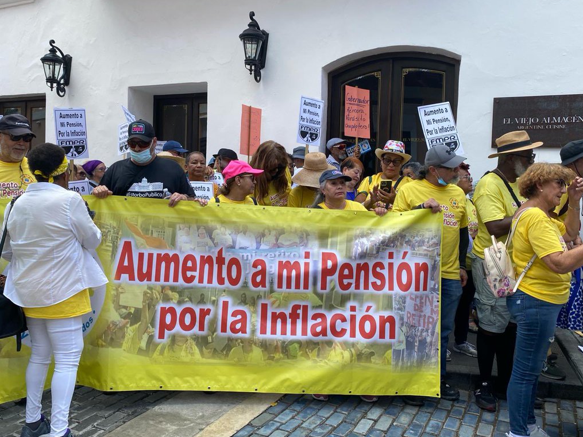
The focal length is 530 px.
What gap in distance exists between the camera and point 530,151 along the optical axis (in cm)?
412

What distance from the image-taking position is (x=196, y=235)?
399 centimetres

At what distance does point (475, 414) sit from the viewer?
3.85 metres

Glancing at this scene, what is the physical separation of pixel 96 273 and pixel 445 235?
2.53 metres

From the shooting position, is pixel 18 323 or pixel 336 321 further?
pixel 336 321

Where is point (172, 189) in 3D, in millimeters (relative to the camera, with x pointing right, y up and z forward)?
(-937, 232, 4140)

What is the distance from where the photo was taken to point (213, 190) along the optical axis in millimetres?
5608

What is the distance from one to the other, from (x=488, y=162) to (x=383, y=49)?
205 cm

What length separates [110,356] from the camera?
152 inches

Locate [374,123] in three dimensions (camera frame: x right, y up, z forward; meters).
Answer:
(1.16, 1.34, 7.35)

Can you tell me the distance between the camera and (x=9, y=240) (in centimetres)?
323

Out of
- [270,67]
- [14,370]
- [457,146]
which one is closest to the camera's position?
[14,370]

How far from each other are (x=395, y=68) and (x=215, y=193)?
319 centimetres

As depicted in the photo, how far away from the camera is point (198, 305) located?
13.0 feet

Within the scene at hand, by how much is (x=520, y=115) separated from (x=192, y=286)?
176 inches

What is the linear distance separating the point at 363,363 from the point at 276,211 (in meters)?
1.30

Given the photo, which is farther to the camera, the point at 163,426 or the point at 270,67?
the point at 270,67

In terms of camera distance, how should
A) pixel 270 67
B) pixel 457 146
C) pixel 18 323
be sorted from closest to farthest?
pixel 18 323
pixel 457 146
pixel 270 67

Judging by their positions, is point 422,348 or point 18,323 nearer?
point 18,323

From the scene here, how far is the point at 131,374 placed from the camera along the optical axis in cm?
388

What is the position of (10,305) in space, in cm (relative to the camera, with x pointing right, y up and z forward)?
(-165, -51, 309)

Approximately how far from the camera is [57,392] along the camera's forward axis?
10.1ft

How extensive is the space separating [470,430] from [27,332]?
316cm
